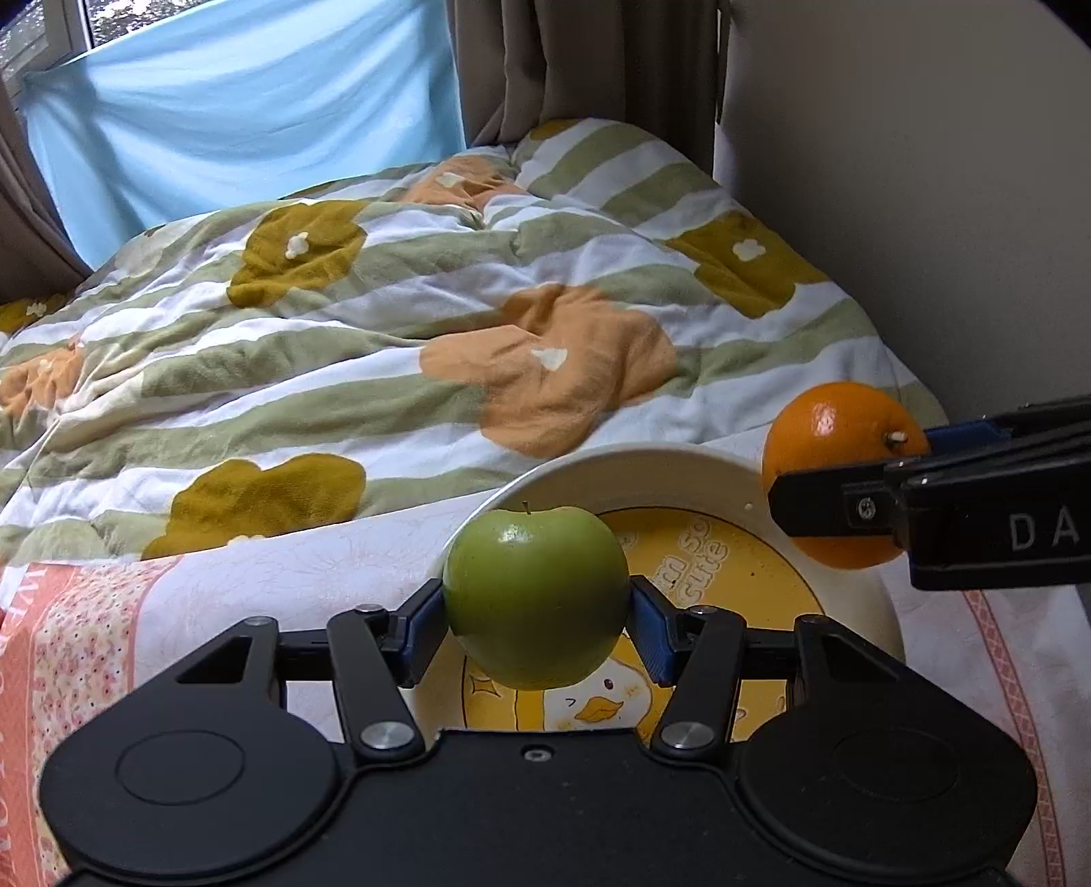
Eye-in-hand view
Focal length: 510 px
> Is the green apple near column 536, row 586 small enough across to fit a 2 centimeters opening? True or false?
false
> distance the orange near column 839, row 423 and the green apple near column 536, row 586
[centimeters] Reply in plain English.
The vector from the orange near column 839, row 423 to the green apple near column 536, row 586 has a length of 9.6 centimeters.
